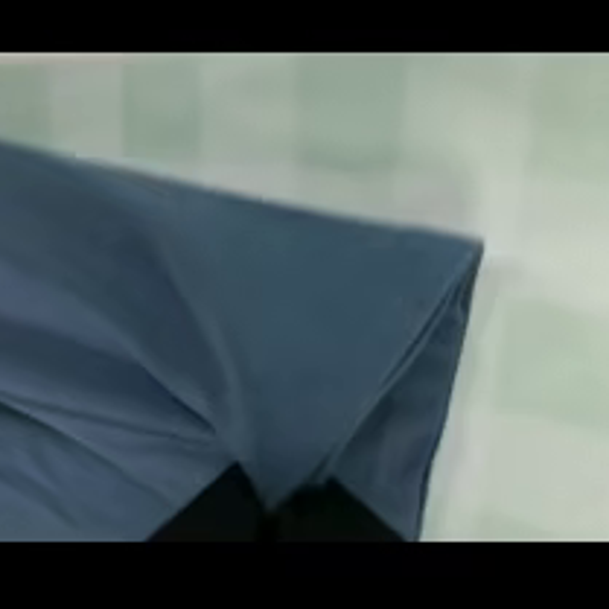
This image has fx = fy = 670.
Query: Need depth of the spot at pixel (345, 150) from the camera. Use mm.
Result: 234
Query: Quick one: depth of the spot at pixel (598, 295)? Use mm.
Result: 209
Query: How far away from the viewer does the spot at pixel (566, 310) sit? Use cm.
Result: 21.4
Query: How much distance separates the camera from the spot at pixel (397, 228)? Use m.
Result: 0.233
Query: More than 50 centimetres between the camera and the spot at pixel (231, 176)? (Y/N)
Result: N.
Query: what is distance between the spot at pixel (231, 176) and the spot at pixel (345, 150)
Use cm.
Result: 4.8
